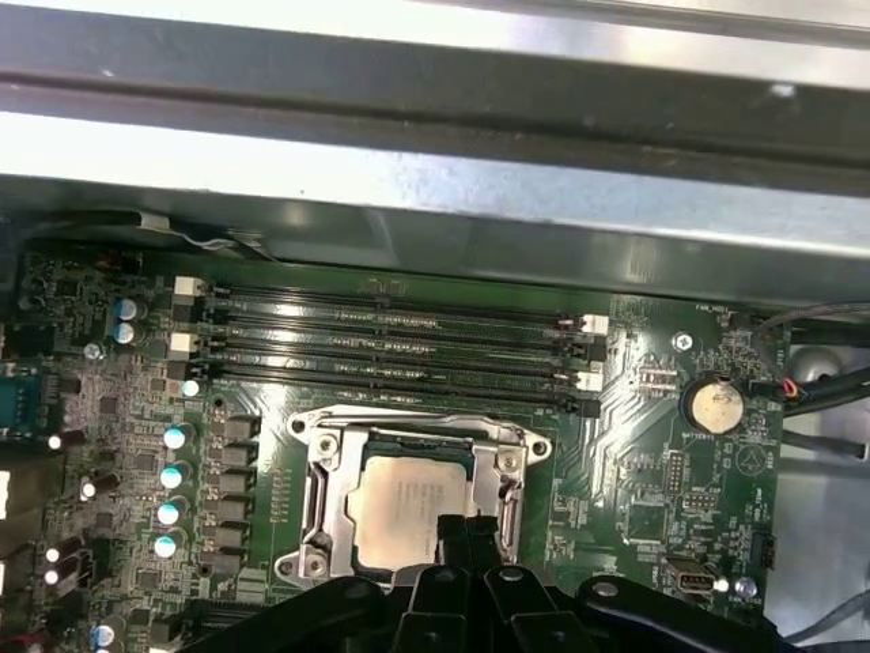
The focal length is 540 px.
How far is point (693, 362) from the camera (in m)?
0.21
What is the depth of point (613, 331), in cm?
21.0
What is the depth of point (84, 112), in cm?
6.0
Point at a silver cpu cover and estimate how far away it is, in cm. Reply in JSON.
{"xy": [388, 470], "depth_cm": 20.2}
